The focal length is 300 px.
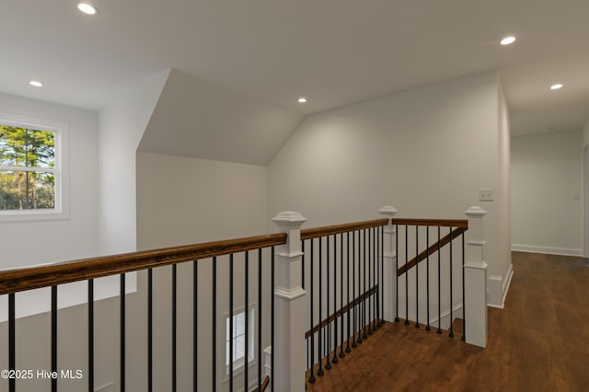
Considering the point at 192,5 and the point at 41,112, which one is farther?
the point at 41,112

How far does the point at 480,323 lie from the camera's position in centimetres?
226

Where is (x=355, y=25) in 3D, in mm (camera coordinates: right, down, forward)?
(472, -1317, 2295)

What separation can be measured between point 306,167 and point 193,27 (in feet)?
9.11

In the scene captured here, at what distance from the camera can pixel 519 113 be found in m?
4.62

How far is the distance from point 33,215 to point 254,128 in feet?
10.3

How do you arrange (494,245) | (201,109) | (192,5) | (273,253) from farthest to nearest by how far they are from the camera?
1. (201,109)
2. (494,245)
3. (192,5)
4. (273,253)

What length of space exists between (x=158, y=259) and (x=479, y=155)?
3.27 meters

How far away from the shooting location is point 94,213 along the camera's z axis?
14.3 ft

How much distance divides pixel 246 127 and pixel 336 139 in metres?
1.33

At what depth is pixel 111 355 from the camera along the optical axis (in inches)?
131

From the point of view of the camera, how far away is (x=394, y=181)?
12.5ft

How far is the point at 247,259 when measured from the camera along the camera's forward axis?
1.48m

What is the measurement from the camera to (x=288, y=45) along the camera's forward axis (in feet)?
8.52

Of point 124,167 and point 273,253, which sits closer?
point 273,253

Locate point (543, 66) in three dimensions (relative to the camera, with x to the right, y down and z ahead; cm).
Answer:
(249, -129, 297)

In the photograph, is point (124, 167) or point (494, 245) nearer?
point (494, 245)

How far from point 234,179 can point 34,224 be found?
8.81 ft

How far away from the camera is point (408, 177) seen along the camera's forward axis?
3.69 m

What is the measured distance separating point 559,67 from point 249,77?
3.16m

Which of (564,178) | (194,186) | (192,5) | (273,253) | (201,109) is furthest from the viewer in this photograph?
(564,178)

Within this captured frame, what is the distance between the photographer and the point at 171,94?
328cm

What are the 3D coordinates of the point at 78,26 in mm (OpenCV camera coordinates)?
(-1661, -1307, 2289)
